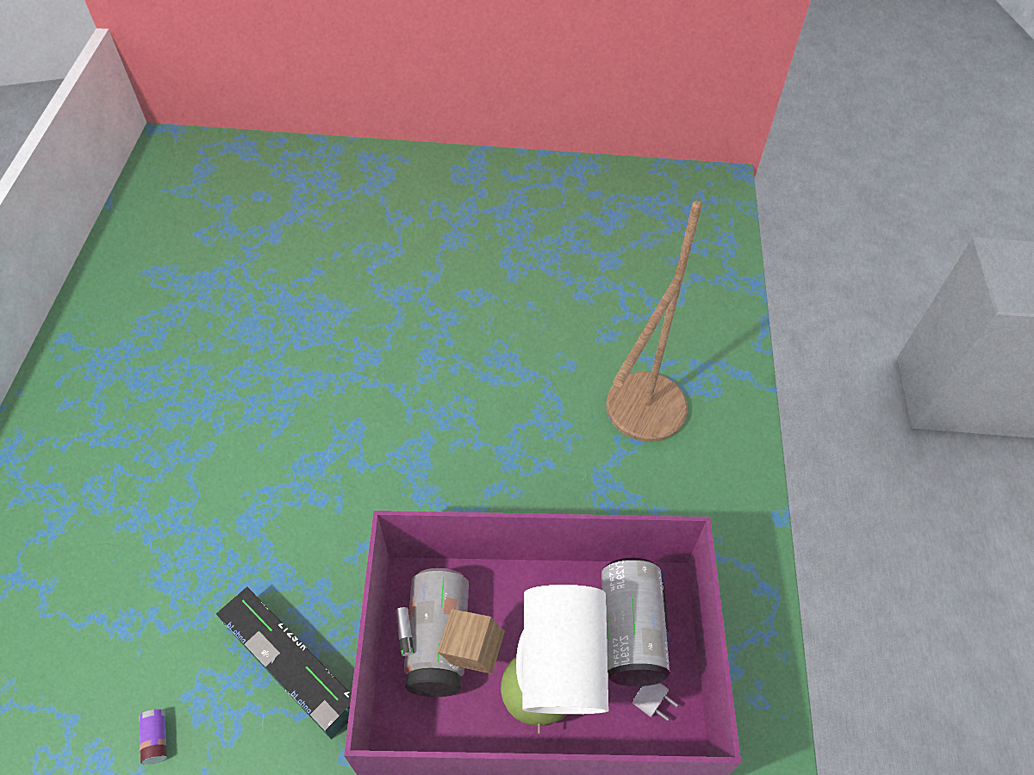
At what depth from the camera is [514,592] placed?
1041 millimetres

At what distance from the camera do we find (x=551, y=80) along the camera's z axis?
4.569ft

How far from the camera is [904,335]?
87.26 inches

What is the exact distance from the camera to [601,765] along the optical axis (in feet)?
2.757

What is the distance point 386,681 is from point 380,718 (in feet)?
0.133

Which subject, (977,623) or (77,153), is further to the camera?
(977,623)

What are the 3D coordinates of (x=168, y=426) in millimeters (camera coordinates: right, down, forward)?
(-474, 53, 1171)

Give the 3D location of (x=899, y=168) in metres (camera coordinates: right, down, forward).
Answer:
(1.147, -0.658, 2.584)

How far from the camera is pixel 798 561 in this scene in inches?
72.98

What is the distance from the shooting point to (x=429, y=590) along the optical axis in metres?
0.972

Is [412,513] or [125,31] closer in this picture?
[412,513]

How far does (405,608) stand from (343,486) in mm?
231

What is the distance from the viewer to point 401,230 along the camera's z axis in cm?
139.1

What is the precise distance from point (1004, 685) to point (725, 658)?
116.3cm

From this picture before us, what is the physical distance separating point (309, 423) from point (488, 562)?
1.055 ft

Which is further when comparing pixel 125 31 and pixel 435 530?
pixel 125 31

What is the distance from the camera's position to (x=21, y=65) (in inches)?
106.44
